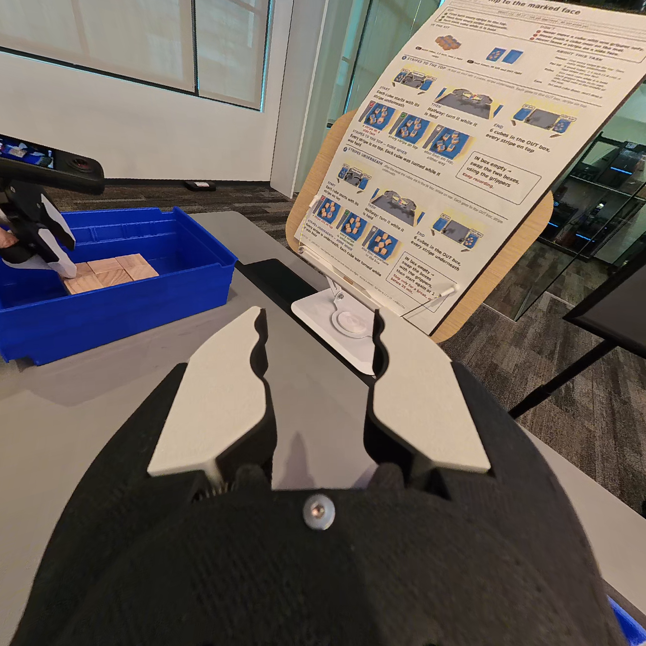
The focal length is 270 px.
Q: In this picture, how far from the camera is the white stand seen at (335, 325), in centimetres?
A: I'd say 54.5 cm.
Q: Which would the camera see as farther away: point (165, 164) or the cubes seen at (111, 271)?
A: The more distant is point (165, 164).
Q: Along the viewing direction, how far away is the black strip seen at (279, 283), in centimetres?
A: I'd estimate 61.6 cm.
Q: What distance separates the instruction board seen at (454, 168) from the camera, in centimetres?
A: Approximately 34.2 cm.
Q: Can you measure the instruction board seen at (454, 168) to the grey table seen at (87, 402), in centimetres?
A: Close to 53.5 cm.
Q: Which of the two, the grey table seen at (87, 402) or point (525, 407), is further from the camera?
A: Point (525, 407) is the farther one.
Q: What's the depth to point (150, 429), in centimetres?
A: 7.0 cm or so.
